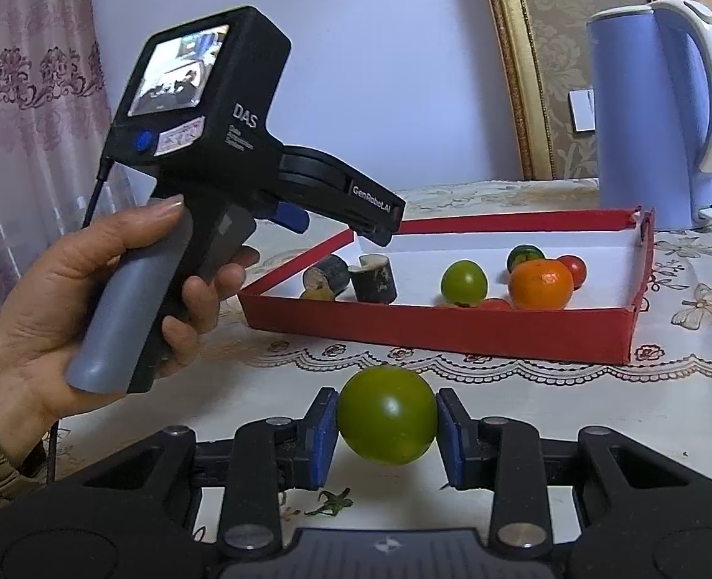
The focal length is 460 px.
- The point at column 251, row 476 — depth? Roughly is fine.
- 7 centimetres.
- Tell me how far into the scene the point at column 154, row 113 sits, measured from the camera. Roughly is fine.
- 19 centimetres.
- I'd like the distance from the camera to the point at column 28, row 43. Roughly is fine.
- 105 centimetres.
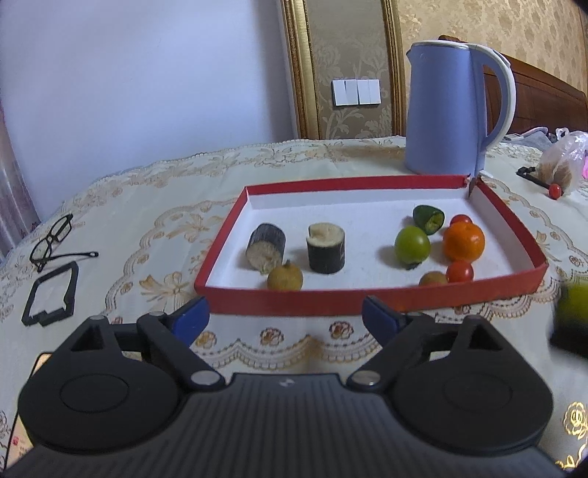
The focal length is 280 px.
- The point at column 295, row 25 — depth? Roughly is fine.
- 68 centimetres.
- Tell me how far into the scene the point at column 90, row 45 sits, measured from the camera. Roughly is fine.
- 63 centimetres.
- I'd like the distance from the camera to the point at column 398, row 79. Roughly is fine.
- 81 centimetres.
